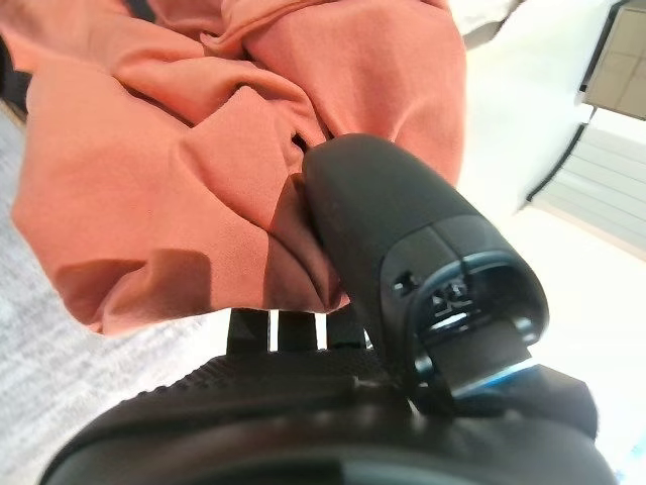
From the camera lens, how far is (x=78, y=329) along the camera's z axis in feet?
2.989

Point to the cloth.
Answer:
(201, 151)

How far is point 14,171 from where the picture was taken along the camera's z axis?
0.597 metres

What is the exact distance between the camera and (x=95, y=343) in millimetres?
972
